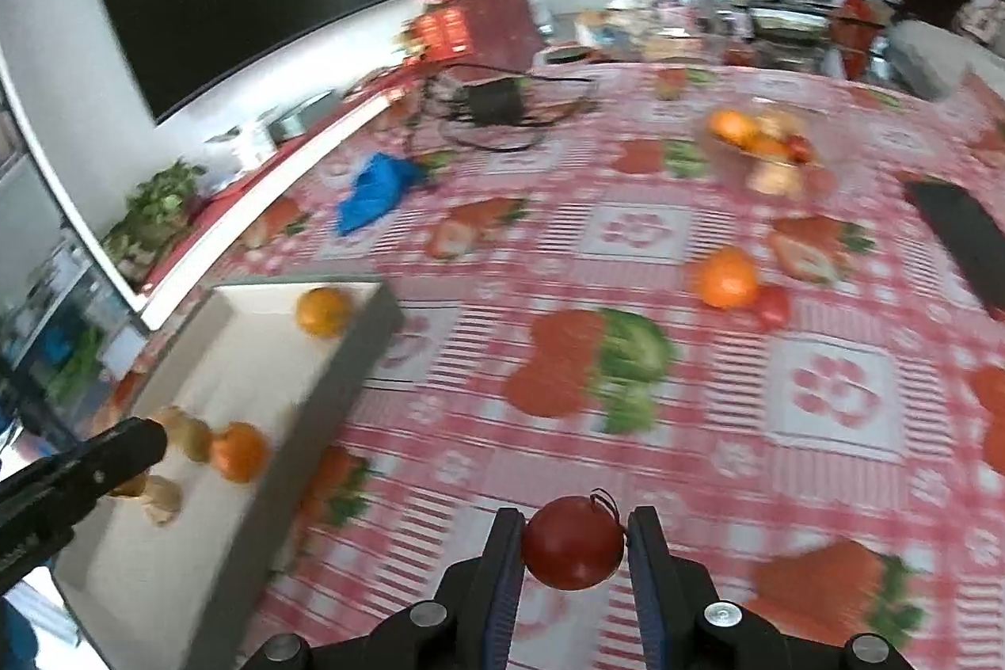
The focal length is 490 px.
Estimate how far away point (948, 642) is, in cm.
13.6
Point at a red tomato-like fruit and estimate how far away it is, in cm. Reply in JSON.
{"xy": [572, 542], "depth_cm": 10.6}
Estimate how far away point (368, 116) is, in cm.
182.3
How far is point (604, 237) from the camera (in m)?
0.321
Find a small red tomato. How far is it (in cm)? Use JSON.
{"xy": [770, 306], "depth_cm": 23.8}
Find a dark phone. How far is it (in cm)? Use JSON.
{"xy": [977, 263], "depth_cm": 24.6}
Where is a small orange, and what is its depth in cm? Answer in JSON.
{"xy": [727, 281], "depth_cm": 24.2}
